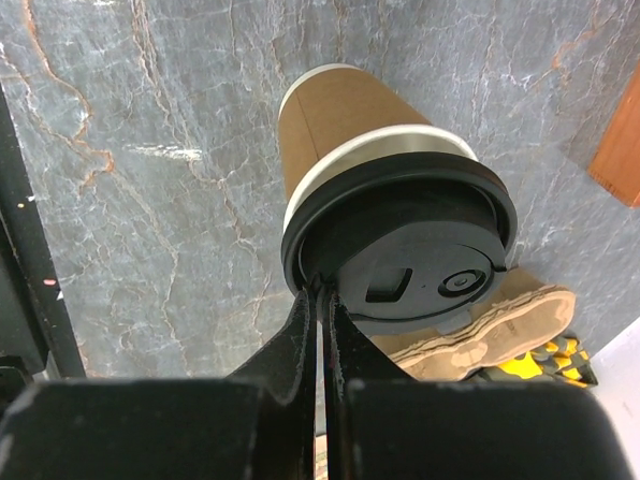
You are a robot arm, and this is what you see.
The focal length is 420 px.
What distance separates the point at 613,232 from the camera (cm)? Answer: The depth is 41.3 cm.
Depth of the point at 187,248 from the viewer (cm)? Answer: Depth: 28.7 cm.
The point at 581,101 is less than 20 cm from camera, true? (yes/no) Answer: no
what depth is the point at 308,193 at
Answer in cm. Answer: 15.5 cm, roughly.
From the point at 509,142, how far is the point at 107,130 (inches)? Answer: That's roughly 10.0 in.
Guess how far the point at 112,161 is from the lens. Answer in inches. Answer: The camera is 9.0 in from the point at 112,161.
